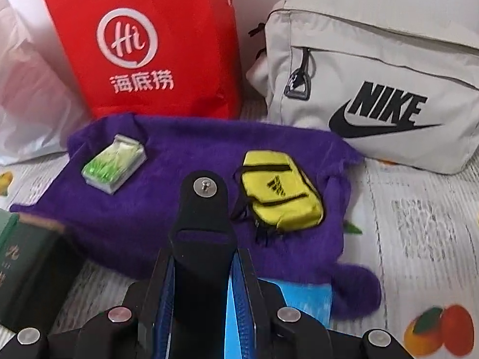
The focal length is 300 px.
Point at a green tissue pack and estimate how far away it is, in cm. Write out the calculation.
Location: (114, 164)
Edges: (92, 186), (138, 140)
Size in pixels = √((138 - 92)² + (186 - 140)²) = 65 px
Actual size ≈ 8.4 cm
Distance from the camera = focal length × actual size / size in pixels = 300 × 8.4 / 65 = 38.8 cm
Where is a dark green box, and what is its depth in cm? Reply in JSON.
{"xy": [27, 273], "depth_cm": 23.0}
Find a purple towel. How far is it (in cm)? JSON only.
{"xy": [163, 195], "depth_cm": 34.9}
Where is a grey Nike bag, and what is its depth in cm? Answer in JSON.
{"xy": [387, 89], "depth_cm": 27.9}
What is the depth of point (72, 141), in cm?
40.0
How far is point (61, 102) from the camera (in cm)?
42.6
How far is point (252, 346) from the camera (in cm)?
7.2
